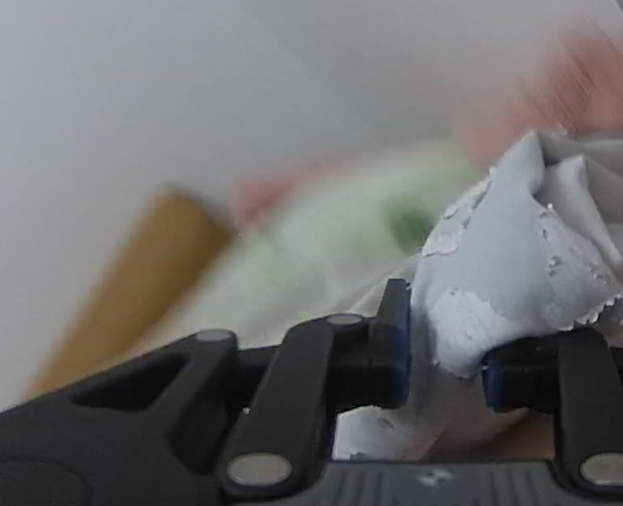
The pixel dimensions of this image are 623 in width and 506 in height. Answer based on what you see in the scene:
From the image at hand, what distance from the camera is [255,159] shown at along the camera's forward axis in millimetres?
1239

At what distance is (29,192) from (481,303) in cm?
124.0

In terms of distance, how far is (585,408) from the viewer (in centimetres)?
7.0

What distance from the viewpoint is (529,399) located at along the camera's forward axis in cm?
9.5

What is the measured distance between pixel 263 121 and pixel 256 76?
9.4 cm

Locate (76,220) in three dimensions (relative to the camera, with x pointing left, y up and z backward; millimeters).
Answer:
(495, 51, -1204)

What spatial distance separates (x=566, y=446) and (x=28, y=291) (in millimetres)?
1331

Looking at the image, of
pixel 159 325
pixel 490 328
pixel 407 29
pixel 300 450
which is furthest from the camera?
pixel 159 325

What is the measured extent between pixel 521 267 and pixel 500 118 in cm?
32.7

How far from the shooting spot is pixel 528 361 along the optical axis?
9.4 cm

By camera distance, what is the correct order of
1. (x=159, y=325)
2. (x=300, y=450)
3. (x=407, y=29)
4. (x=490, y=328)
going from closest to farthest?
(x=300, y=450), (x=490, y=328), (x=407, y=29), (x=159, y=325)

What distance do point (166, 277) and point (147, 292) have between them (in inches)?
1.95

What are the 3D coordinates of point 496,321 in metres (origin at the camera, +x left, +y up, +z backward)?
(-0.031, -0.012, -0.100)

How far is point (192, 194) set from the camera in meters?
1.221

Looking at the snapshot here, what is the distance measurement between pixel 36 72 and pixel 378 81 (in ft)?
2.309

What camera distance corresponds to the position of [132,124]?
117.4cm

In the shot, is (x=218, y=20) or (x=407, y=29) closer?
(x=407, y=29)

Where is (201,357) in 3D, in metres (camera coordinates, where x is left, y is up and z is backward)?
(0.017, -0.016, -0.091)

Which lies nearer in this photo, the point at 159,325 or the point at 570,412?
the point at 570,412

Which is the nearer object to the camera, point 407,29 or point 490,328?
point 490,328

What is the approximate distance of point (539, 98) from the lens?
377 mm

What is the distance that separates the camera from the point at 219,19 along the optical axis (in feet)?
3.758

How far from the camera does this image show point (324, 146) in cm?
125.8
